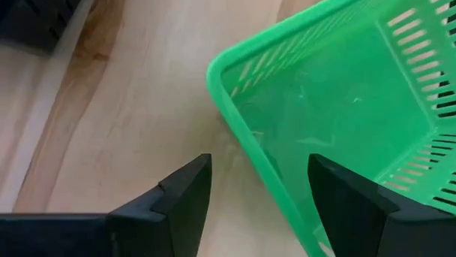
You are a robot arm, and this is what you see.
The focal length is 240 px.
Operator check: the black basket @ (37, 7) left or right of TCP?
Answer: Left, I think.
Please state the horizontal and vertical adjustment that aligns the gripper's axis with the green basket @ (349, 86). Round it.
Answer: Shift 7 cm to the right and 2 cm up.
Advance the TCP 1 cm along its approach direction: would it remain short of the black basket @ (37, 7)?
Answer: yes
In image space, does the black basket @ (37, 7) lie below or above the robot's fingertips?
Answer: The black basket @ (37, 7) appears above the robot's fingertips in the picture.
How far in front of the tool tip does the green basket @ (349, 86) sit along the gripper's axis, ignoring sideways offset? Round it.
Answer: Something like 7 cm.
